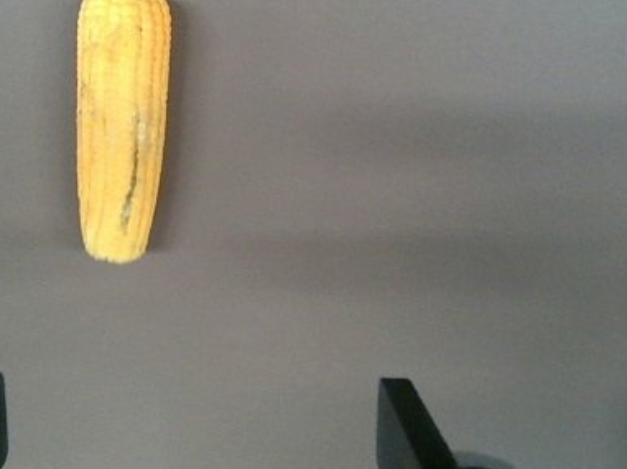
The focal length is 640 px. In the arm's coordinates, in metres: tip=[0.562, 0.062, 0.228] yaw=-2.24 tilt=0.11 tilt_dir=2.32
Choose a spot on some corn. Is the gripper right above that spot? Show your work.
Corn: at (124, 20)
Where the gripper would land: (223, 175)
Error right in the picture: about -0.047 m
Error up in the picture: about 0.094 m
Picture right, in the arm's axes = (cos(yaw), sin(yaw)) = (cos(-2.24), sin(-2.24)) = (-0.620, -0.784)
Picture up, in the arm's axes = (-sin(yaw), cos(yaw)) = (0.784, -0.620)
Move = error right * picture right + error up * picture up = -0.047 * (-0.620, -0.784) + 0.094 * (0.784, -0.620) = (0.103, -0.021) m
Target = tip + move = (0.562, 0.062) + (0.103, -0.021) = (0.665, 0.041) m
Length of the move = sqrt(0.103^2 + (-0.021)^2) = 0.105 m
Lined up (within 0.02 m)? 0.105 >= 0.02, so no
